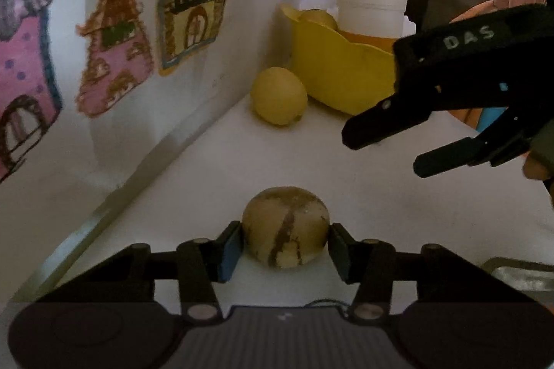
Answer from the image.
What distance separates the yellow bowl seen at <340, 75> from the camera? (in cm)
28.0 centimetres
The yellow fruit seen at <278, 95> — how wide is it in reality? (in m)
0.056 metres
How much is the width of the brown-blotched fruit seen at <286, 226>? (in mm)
48 millimetres
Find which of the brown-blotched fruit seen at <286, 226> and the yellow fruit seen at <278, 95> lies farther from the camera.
The yellow fruit
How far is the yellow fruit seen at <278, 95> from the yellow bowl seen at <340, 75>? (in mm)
72 millimetres
